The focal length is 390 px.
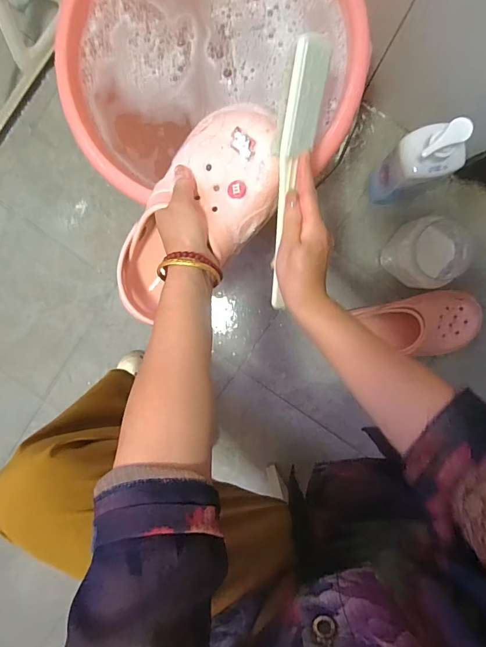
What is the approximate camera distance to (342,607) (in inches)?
9.10

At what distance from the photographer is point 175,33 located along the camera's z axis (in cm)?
46.0

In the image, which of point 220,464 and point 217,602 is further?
point 220,464

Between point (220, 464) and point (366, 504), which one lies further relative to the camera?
point (220, 464)

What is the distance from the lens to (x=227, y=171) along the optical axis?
395 millimetres

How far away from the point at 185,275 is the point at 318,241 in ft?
0.434

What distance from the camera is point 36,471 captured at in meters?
0.347

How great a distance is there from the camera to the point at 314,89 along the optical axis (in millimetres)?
353

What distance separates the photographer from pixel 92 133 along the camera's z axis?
47.1 centimetres

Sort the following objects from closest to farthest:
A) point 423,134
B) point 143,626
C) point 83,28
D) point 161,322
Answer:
point 143,626, point 161,322, point 83,28, point 423,134

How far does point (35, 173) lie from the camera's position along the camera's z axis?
80.2 centimetres

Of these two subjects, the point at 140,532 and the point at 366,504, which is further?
the point at 366,504

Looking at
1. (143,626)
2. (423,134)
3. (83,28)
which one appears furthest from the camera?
(423,134)

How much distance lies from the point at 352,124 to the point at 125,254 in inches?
11.44

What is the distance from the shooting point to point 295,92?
0.345m

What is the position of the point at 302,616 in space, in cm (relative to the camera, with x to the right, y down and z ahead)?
(3.6, 17.7, 23.7)

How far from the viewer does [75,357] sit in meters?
0.842

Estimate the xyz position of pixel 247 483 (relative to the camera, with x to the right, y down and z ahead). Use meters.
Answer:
(0.009, 0.339, 0.829)

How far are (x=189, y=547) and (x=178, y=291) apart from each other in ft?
0.656

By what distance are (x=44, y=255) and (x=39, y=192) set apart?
127 millimetres

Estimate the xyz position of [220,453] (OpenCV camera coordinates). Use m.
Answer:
(-0.047, 0.272, 0.822)

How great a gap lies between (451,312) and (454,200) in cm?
21.9

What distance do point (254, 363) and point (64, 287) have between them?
16.89 inches
